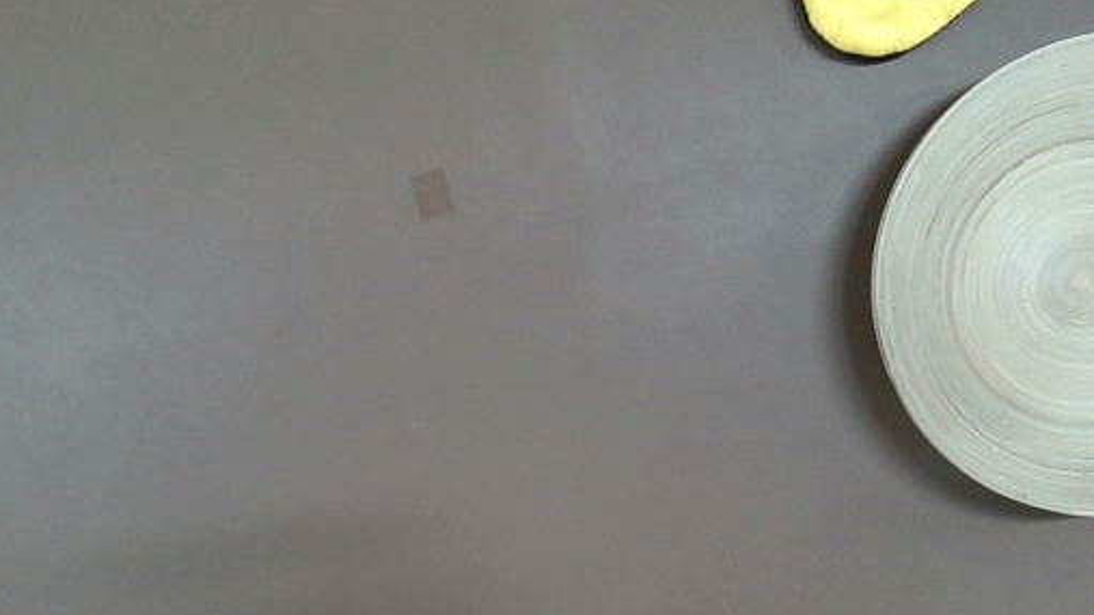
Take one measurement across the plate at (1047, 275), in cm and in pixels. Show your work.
Physical size ≈ 28.0 cm
Edges: (1030, 55), (1030, 506)
Apparent size = 506 − 55 = 451 px
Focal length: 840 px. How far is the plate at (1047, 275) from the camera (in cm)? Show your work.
Depth = focal length × physical size / apparent size = 840 × 28.0 / 451 = 52.2 cm
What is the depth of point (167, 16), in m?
0.558
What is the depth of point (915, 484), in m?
0.568
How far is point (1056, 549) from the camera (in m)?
0.569
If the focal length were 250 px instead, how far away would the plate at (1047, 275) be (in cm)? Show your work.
Depth = focal length × physical size / apparent size = 250 × 28.0 / 451 = 15.5 cm
